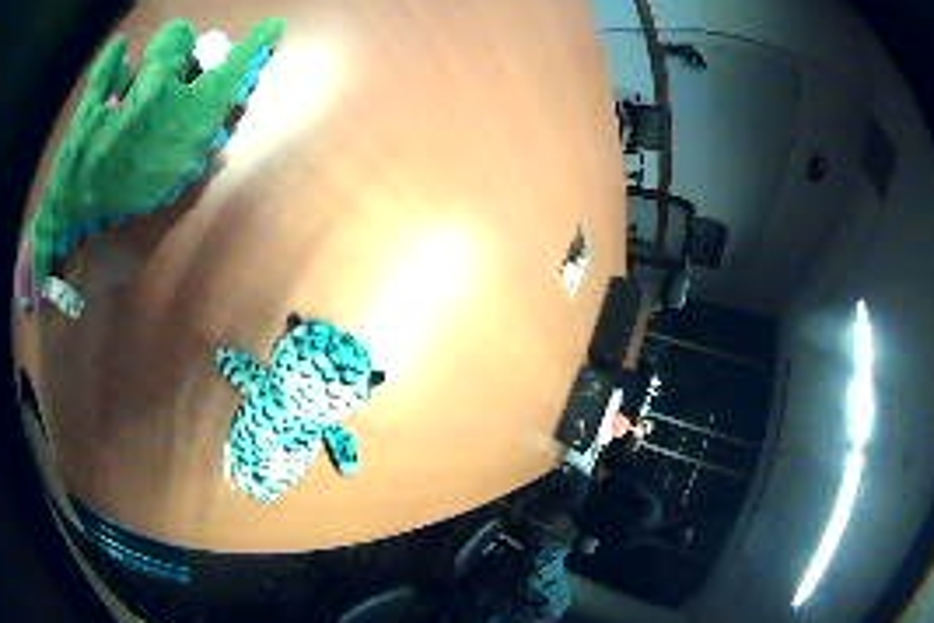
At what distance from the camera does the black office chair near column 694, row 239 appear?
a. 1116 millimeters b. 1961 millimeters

a.

